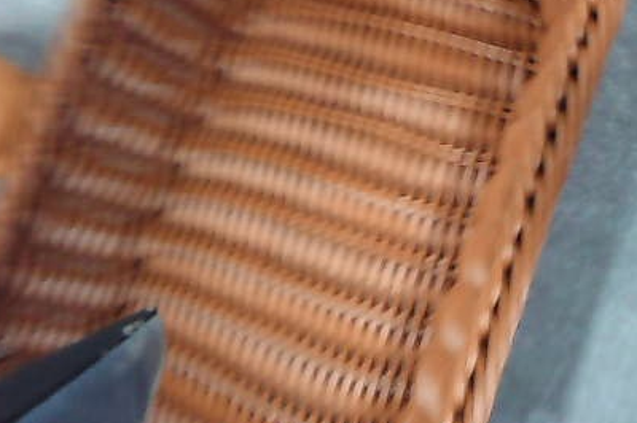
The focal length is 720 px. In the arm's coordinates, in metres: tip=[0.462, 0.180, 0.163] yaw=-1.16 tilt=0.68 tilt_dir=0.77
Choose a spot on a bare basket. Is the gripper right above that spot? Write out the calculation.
Bare basket: at (336, 226)
Where the gripper would land: (522, 352)
Gap right in the image: about -0.069 m
Gap up in the image: about 0.046 m
Image right, in the arm's axes = (cos(yaw), sin(yaw)) = (cos(-1.16), sin(-1.16)) = (0.399, -0.917)
Image up, in the arm's axes = (-sin(yaw), cos(yaw)) = (0.917, 0.399)
Move = gap right * image right + gap up * image up = -0.069 * (0.399, -0.917) + 0.046 * (0.917, 0.399) = (0.015, 0.082) m
Target = tip + move = (0.462, 0.180) + (0.015, 0.082) = (0.477, 0.262) m
Length of the move = sqrt(0.015^2 + 0.082^2) = 0.083 m
Lined up (within 0.02 m)? 0.083 >= 0.02, so no
